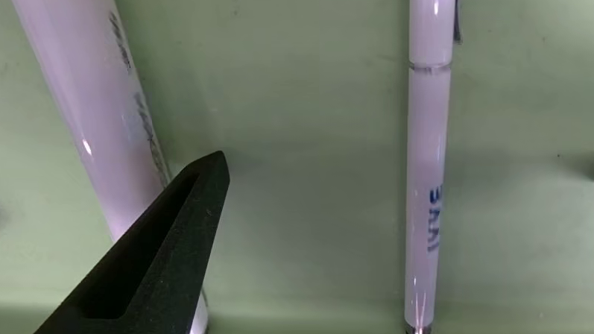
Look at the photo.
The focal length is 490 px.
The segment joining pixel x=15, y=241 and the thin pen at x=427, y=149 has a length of 5.0 in.
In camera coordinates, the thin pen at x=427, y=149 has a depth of 4.4 in.
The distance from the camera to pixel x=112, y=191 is 4.8 in.
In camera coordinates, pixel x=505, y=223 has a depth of 5.0 in.
